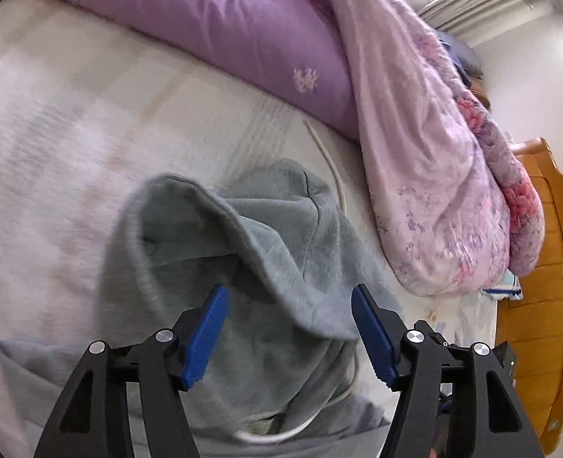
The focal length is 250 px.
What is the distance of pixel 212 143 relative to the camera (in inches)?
8.94

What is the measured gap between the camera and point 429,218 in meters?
0.343

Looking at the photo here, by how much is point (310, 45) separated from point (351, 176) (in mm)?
191

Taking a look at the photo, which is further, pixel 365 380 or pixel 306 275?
pixel 365 380

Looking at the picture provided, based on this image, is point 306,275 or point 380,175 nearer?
point 306,275

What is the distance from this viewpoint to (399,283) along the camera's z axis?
1.151 feet

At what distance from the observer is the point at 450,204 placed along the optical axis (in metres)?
0.353

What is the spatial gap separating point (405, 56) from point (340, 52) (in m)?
0.096

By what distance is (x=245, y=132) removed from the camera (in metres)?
0.251

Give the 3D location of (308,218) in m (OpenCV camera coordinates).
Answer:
(0.023, -0.009, 0.209)

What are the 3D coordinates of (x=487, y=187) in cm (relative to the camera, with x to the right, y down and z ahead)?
(45.2, -9.0, 38.7)

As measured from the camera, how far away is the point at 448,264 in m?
0.343

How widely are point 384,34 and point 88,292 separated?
1.460ft

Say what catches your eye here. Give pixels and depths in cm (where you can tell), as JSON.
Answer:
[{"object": "white bed blanket", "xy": [71, 129]}, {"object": "pink floral quilt", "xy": [429, 149], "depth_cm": 30.2}, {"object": "grey hooded sweatshirt", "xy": [250, 248]}, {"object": "purple pillow", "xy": [230, 33], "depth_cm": 20.7}, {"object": "wooden headboard", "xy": [548, 288]}, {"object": "white cable", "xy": [329, 161]}]

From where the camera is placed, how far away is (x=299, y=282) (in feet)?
0.598

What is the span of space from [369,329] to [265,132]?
0.239 metres

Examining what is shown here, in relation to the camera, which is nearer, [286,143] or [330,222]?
[330,222]

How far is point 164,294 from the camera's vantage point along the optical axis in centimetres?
17.1
